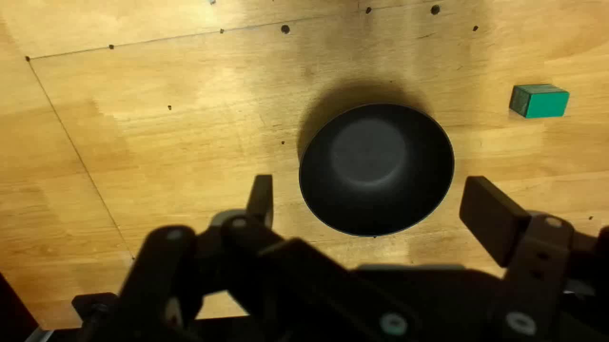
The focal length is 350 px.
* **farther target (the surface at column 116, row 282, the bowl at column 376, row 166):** The surface at column 116, row 282
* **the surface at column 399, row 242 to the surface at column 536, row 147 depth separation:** 78 mm
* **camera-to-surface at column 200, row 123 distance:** 428 mm
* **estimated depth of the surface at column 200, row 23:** 374 mm
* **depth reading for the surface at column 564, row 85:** 398 mm
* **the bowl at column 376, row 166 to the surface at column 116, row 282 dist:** 452 mm
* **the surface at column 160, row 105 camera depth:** 418 mm
